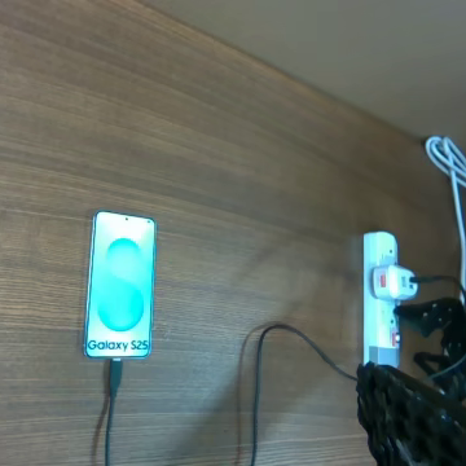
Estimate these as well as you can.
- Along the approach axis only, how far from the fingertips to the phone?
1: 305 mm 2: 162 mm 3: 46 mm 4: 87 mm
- 1: 305 mm
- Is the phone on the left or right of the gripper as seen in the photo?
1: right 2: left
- 2: left
